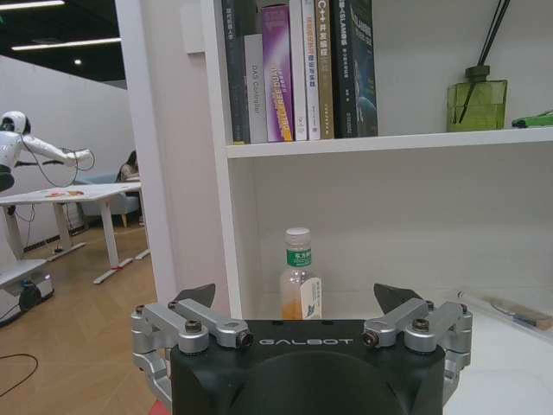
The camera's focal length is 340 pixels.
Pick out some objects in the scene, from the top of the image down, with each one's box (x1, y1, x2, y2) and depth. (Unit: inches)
- book: [315, 0, 334, 139], 18.0 in
- book: [302, 0, 321, 140], 18.3 in
- book: [289, 0, 308, 141], 19.4 in
- book: [332, 0, 378, 137], 19.5 in
- book: [222, 0, 257, 144], 19.1 in
- book: [262, 5, 294, 142], 19.0 in
- book: [244, 34, 267, 144], 19.7 in
- green glass diffuser bottle: [448, 65, 507, 132], 23.9 in
- blue sofa: [74, 173, 140, 227], 176.5 in
- white desk: [0, 182, 142, 284], 109.6 in
- clear plastic bottle: [280, 227, 321, 320], 20.2 in

